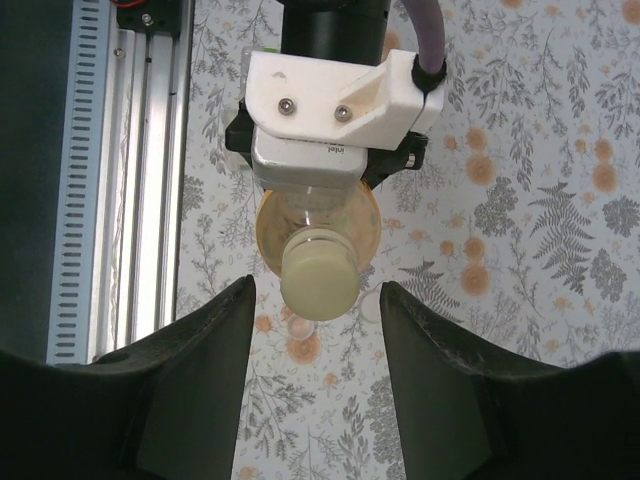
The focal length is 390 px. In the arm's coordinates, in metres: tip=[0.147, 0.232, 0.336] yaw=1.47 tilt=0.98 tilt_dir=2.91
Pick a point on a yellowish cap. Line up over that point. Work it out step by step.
Yellowish cap: pixel (318, 280)
Going straight down, the gripper lands at: (317, 289)
Error right in the picture ≈ 0.000 m
Error up in the picture ≈ 0.003 m
Picture right, in the arm's axes = (cos(yaw), sin(yaw)) = (cos(1.47), sin(1.47)) = (0.101, 0.995)
Picture up, in the arm's axes = (-sin(yaw), cos(yaw)) = (-0.995, 0.101)
Move = error right · picture right + error up · picture up = 0.000 · (0.101, 0.995) + 0.003 · (-0.995, 0.101) = (-0.003, 0.000) m
Target = tip + move = (0.147, 0.232) + (-0.003, 0.000) = (0.144, 0.232) m
Length of the move = √((-0.003)² + 0.000²) = 0.003 m
Lined up before moving (within 0.02 m)? 0.003 < 0.02, so yes
